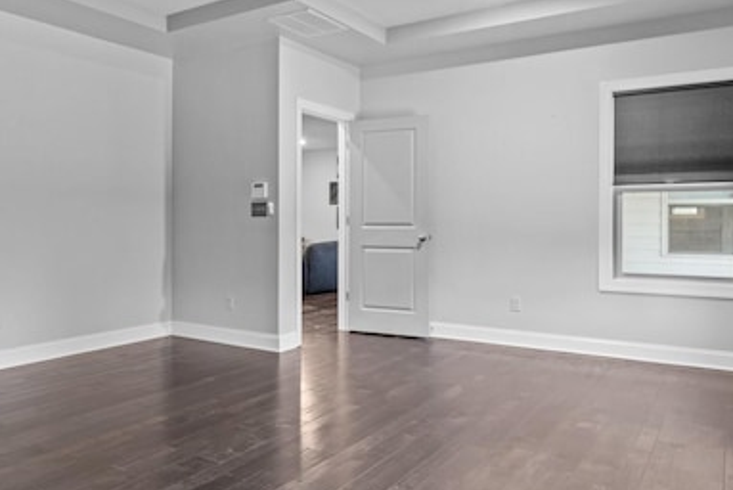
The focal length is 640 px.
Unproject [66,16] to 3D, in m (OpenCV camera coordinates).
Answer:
(-2.36, -1.80, 4.76)

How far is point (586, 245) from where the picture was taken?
553 cm

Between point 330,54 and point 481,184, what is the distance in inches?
73.4

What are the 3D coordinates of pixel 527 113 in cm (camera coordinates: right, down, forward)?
(139, -116, 573)

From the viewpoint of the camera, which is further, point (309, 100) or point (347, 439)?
point (309, 100)

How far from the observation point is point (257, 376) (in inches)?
181

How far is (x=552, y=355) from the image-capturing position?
5465 mm

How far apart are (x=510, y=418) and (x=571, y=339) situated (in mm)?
2047

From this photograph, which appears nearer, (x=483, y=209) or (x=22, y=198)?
(x=22, y=198)

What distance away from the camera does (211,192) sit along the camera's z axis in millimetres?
5835

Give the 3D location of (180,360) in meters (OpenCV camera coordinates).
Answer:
(-1.50, 0.93, 5.02)

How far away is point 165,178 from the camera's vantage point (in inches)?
238

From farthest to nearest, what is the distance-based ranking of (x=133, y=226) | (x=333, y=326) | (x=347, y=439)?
(x=333, y=326), (x=133, y=226), (x=347, y=439)

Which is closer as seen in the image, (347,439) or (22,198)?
(347,439)

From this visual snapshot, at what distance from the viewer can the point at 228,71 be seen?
568 cm

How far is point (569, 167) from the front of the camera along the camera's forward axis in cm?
557

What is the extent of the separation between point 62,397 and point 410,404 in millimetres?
2210

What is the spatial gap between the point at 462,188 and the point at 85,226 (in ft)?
11.2

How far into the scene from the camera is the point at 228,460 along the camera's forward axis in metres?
2.97

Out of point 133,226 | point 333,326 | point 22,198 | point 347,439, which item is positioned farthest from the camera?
point 333,326

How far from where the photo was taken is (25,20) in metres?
4.72

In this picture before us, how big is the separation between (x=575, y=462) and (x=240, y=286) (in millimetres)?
3374

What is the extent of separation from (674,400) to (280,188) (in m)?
3.27
